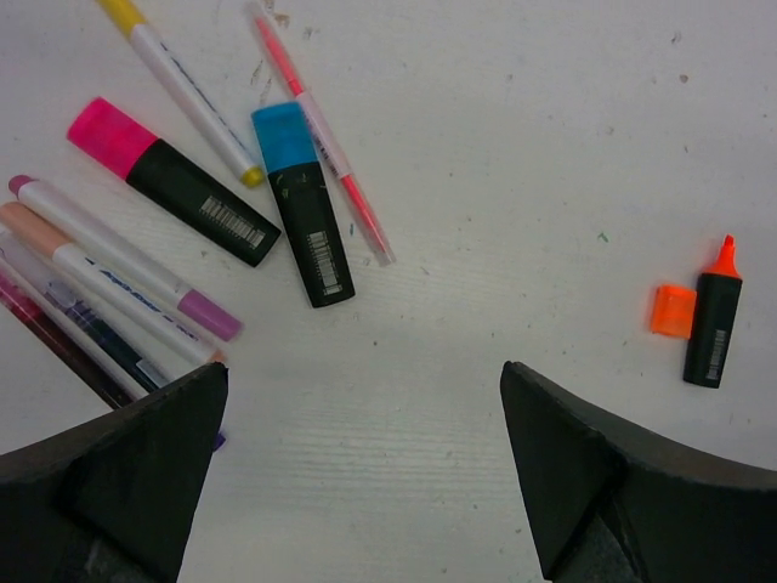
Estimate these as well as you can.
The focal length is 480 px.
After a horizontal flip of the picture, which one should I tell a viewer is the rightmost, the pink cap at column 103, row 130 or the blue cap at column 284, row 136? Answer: the pink cap
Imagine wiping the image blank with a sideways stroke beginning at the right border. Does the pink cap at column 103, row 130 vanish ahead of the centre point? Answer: no
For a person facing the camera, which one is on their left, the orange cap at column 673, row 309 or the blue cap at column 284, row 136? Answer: the orange cap
